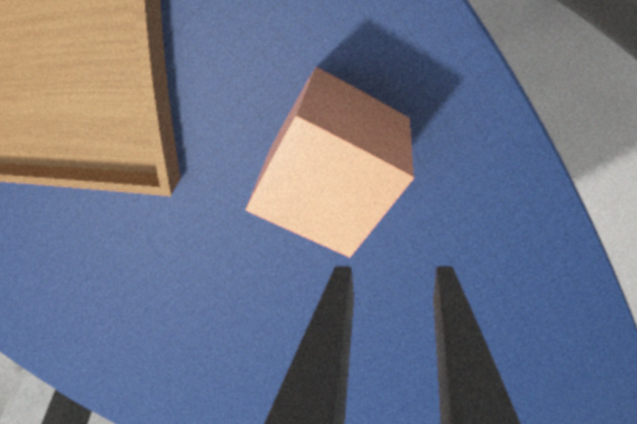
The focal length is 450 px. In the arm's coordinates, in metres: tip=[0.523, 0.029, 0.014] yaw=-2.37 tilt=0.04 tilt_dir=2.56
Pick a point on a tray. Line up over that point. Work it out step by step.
Tray: pixel (33, 31)
Spot straight below the gripper: (392, 168)
Offset right in the image ≈ -0.174 m
Offset up in the image ≈ 0.062 m
Image right, in the arm's axes = (cos(yaw), sin(yaw)) = (cos(-2.37), sin(-2.37)) = (-0.717, -0.697)
Image up, in the arm's axes = (-sin(yaw), cos(yaw)) = (0.697, -0.717)
Move = offset right × image right + offset up × image up = -0.174 × (-0.717, -0.697) + 0.062 × (0.697, -0.717) = (0.168, 0.077) m
New position = tip + move = (0.523, 0.029) + (0.168, 0.077) = (0.691, 0.106) m
Length of the move = √(0.168² + 0.077²) = 0.185 m
Lined up already (within 0.02 m)? 0.185 ≥ 0.02, so no
